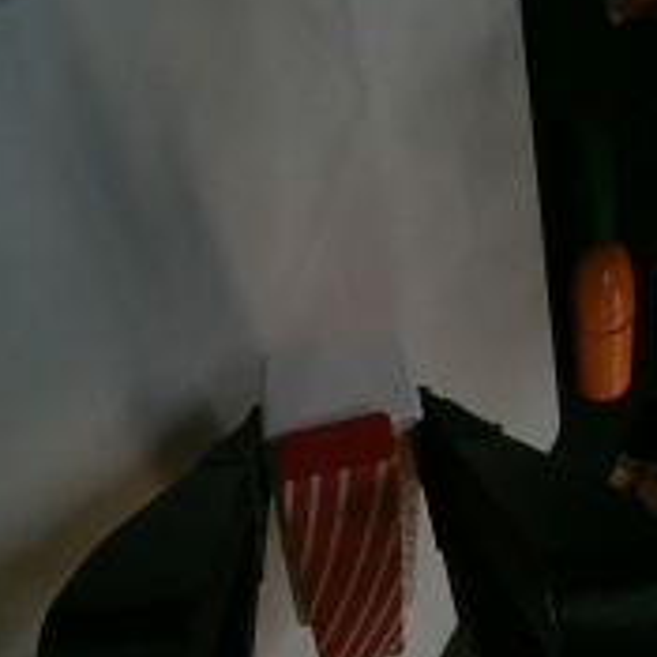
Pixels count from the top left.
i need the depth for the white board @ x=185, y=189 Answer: 15.6 centimeters
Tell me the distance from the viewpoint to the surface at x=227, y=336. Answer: 17.2 centimeters
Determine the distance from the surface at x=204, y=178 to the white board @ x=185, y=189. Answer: 0.6 centimeters
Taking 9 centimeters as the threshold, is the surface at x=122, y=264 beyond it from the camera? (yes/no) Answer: yes
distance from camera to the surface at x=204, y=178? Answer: 15.9 centimeters
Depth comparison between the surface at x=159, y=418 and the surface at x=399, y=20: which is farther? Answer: the surface at x=399, y=20
